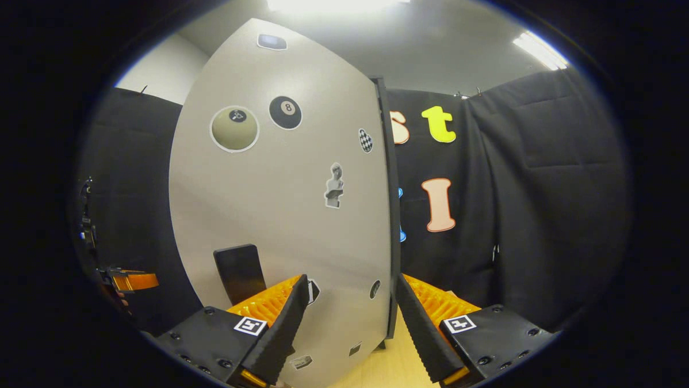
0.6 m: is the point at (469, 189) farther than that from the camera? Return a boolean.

true

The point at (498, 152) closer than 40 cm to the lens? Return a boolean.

false

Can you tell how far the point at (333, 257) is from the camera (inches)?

Maybe 9.0 in.

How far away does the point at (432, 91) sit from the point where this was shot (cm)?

The depth is 98.6 cm.

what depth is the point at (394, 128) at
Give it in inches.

Roughly 36.4 in.

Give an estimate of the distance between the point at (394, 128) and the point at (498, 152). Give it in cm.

Estimated: 62.3 cm.

